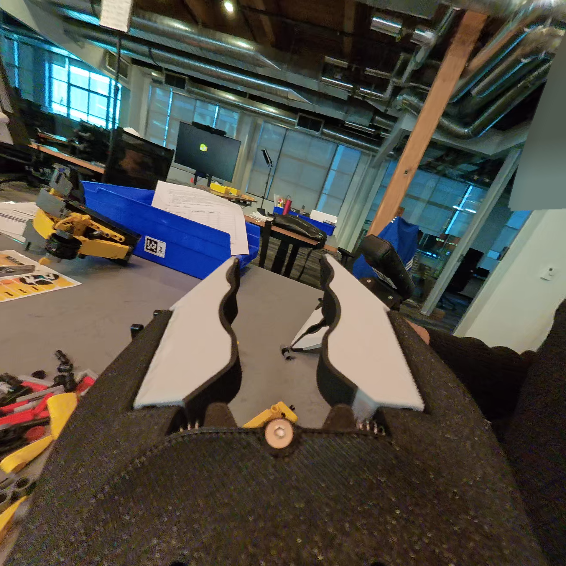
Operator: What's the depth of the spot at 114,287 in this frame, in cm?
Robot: Around 33.0cm.
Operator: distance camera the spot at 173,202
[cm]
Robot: Somewhere near 59.0cm.
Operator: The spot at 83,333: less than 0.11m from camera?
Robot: No
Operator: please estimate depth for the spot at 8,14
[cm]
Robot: Depth: 406.9cm.
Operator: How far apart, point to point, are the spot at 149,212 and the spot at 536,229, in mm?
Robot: Close to 3179mm.
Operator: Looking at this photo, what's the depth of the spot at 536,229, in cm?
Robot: I'd say 220.9cm.
